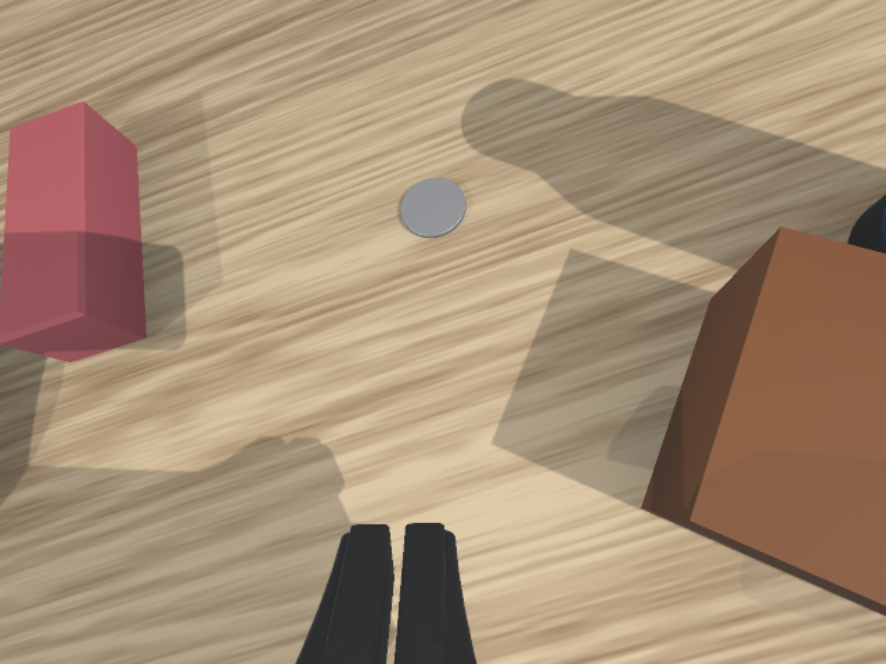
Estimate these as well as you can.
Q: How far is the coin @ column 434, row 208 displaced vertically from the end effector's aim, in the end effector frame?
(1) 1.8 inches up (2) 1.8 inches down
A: 1
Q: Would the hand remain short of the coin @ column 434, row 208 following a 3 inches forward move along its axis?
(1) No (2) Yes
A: 2
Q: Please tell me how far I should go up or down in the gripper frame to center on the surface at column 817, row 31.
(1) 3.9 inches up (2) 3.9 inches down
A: 1
